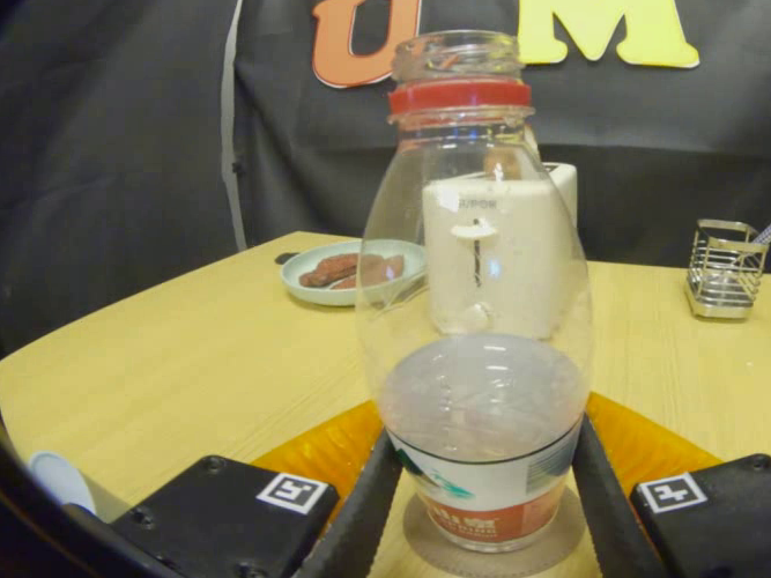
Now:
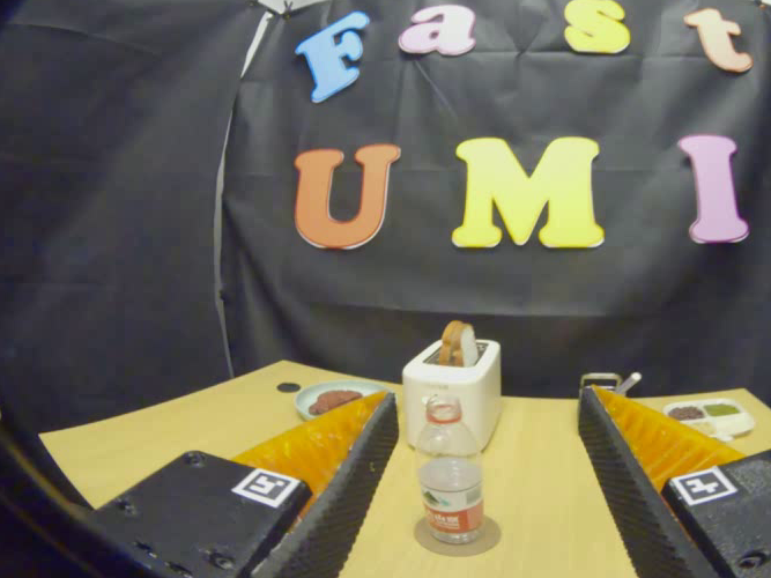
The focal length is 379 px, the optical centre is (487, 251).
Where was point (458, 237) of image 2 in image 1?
[512, 53]
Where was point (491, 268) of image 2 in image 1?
[557, 91]
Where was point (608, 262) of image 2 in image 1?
[707, 92]
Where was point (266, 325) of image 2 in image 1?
[282, 192]
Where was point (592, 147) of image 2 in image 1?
out of view
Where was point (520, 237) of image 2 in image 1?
[593, 52]
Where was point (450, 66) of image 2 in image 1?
out of view
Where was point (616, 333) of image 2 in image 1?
[724, 181]
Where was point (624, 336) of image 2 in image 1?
[735, 185]
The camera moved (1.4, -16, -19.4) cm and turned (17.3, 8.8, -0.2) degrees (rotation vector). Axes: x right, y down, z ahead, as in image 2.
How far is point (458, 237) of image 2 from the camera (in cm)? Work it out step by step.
Same point in image 1: (512, 53)
Lens distortion: too large to triangulate
Estimated depth ≈ 86.5 cm
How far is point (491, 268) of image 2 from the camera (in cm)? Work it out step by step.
Same point in image 1: (557, 91)
Lens distortion: too large to triangulate
Estimated depth ≈ 83.8 cm
